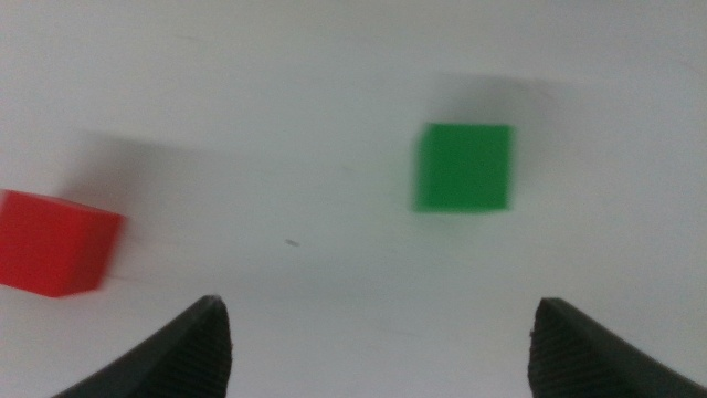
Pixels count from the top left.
(1) Which is horizontally closer to the right edge of the image, the red cube at [55, 243] or the green cube at [464, 166]?
Solution: the green cube
(2) If a laser pointer's dot moved from the green cube at [464, 166] to the red cube at [55, 243] on a screen displaying this picture, would it travel left or right?
Solution: left
(3) Pulling a blind down over this picture from the top, which disappears first: the red cube at [55, 243] or the green cube at [464, 166]?
Solution: the green cube
